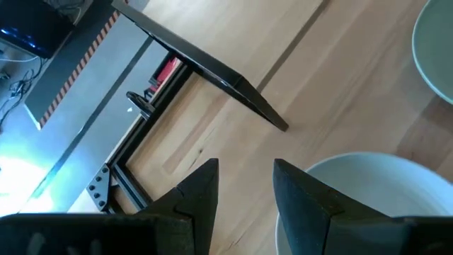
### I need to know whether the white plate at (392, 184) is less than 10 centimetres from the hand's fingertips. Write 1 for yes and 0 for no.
0

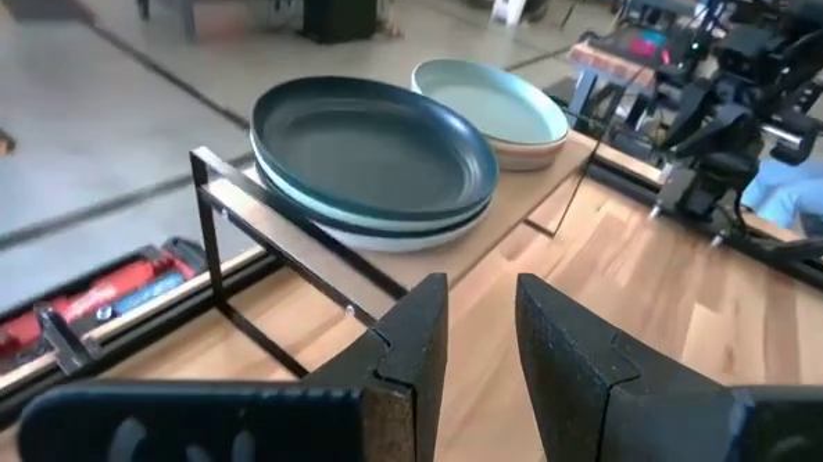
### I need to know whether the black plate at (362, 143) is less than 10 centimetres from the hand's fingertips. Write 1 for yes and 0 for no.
0

